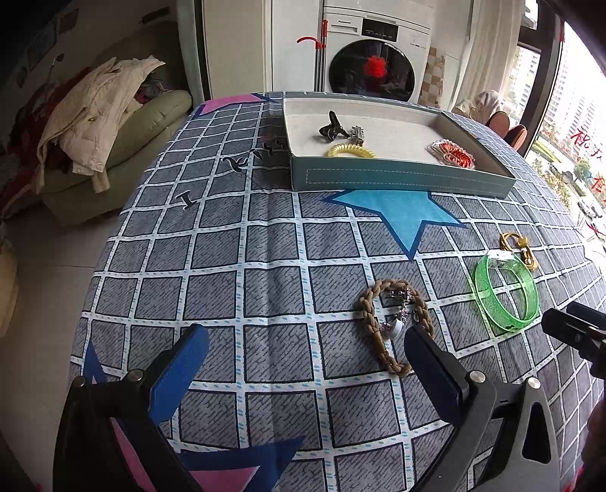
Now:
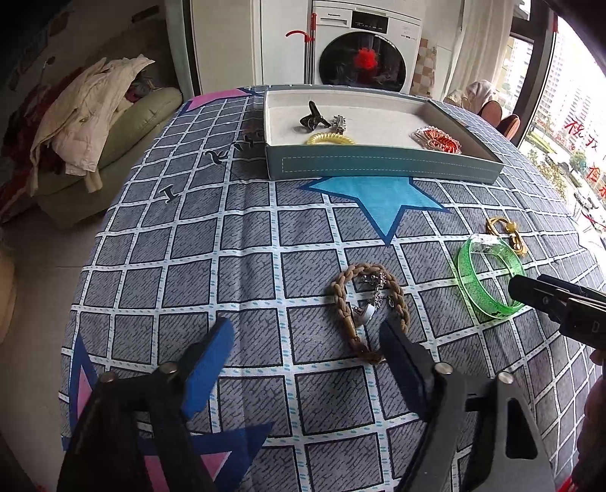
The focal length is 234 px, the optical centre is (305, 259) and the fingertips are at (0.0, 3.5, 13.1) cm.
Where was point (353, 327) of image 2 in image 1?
[382, 342]
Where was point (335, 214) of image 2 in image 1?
[359, 228]
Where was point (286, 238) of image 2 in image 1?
[313, 252]
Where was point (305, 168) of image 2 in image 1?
[328, 181]
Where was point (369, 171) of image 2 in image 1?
[390, 185]
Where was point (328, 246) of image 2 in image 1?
[355, 260]
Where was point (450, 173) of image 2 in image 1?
[465, 188]
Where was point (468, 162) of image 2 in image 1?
[482, 177]
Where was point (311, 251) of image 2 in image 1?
[338, 266]
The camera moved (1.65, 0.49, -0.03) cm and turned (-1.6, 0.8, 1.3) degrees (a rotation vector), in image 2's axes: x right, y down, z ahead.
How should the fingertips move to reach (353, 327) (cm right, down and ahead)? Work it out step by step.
In image 1: (382, 342)
Lens distortion: too large to triangulate
Estimated depth ~ 12.4 cm
Right of the camera ~ 2.6 cm
Down from the camera ~ 3.8 cm
From the fingertips = (right, down, depth) - fingertips = (2.6, 3.8, 12.4) - (0.0, 3.5, 13.1) = (2.6, 0.3, -0.7) cm
Between the fingers? maybe
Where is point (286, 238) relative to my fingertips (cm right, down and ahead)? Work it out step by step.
In image 1: (313, 252)
Lens distortion: small
Corrected for the turn = (313, 252) rotated by (1.6, -0.8, -1.3) degrees = (310, 245)
Parallax in x = 310 - 286 = 24 px
Pixels from centre = 310 - 305 = 5 px
Depth = (focal length * move right - pixels from centre * move ahead) / parallax = (234 * 1.65 - 5 * (-0.03)) / 24 = (386.1 - (-0.15)) / 24 = 386.25 / 24 = 16.1 cm
Right of the camera = (x - centre x) * depth / focal length = (286 - 305) * 16.1 / 234 = -1.3 cm
Down from the camera = (y - centre y) * depth / focal length = (238 - 259) * 16.1 / 234 = -1.4 cm
From the fingertips = (right, down, depth) - fingertips = (-1.3, -1.4, 16.1) - (0.0, 3.5, 13.1) = (-1.3, -4.9, 3.0) cm
Between the fingers? no
